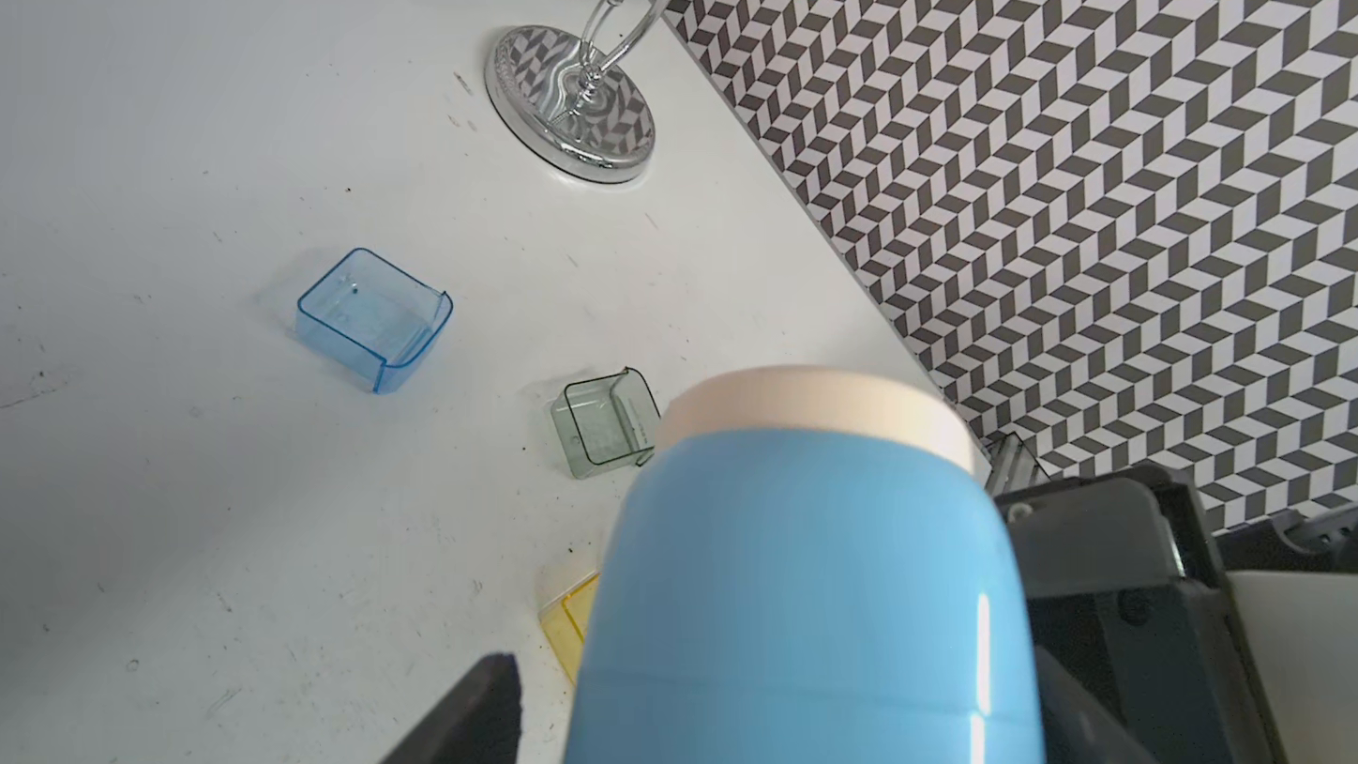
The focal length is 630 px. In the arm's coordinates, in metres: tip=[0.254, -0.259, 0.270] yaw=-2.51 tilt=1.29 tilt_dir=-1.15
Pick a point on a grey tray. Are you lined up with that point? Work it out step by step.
Grey tray: at (605, 421)
Spot straight below the gripper: (729, 662)
Gap right in the image: about 0.082 m, after correcting for the viewing angle (in raw pixels, the point is left of the landing spot)
Gap up in the image: about 0.205 m
Image right, in the arm's axes = (cos(yaw), sin(yaw)) = (cos(-2.51), sin(-2.51)) = (-0.807, -0.590)
Image up, in the arm's axes = (-sin(yaw), cos(yaw)) = (0.590, -0.807)
Move = gap right * image right + gap up * image up = 0.082 * (-0.807, -0.590) + 0.205 * (0.590, -0.807) = (0.055, -0.214) m
New position = tip + move = (0.254, -0.259) + (0.055, -0.214) = (0.309, -0.473) m
Length of the move = sqrt(0.055^2 + (-0.214)^2) = 0.221 m
Lined up (within 0.02 m)? 0.221 >= 0.02, so no
